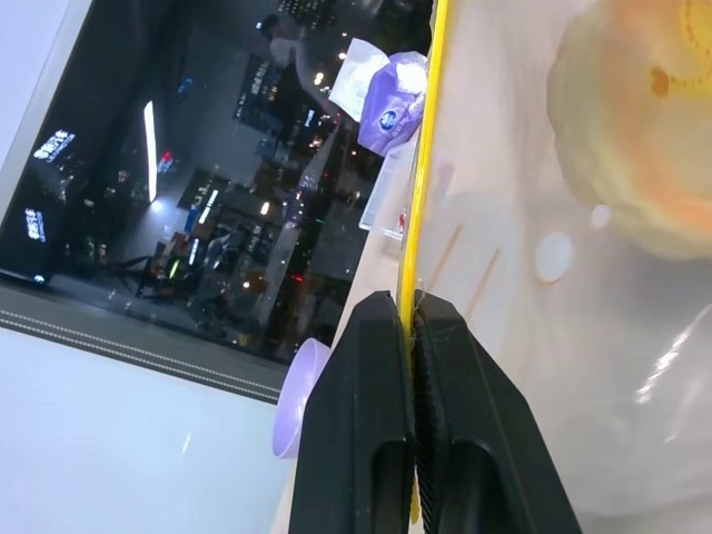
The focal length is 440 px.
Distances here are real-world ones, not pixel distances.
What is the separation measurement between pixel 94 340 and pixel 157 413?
210 millimetres

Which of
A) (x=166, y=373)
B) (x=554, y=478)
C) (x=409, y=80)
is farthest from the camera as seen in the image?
(x=166, y=373)

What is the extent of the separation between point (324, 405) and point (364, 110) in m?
0.47

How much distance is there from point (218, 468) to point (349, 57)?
0.74 metres

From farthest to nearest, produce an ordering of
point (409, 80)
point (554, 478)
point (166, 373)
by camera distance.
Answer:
1. point (166, 373)
2. point (409, 80)
3. point (554, 478)

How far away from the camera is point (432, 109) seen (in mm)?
103

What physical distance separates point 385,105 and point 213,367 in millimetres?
676

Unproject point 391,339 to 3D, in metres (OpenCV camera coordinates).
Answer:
(0.006, 0.012, 0.074)

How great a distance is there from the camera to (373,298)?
0.292 ft

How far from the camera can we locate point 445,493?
0.06 m

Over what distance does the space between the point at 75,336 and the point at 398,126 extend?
2.532 feet

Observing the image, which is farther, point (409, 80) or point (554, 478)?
point (409, 80)

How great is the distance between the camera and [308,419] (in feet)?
0.21

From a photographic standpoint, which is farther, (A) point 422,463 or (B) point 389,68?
(B) point 389,68

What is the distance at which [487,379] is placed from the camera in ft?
0.22

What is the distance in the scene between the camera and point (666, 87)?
0.15 m

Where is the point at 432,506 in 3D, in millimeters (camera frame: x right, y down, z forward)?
(12, 36, 67)

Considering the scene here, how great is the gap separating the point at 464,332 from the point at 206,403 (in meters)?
0.84

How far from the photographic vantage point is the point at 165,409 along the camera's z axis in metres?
0.81

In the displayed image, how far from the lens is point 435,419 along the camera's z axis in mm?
63

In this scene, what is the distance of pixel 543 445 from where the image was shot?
62 millimetres

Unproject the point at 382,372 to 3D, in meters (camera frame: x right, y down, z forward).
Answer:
(0.004, 0.016, 0.067)
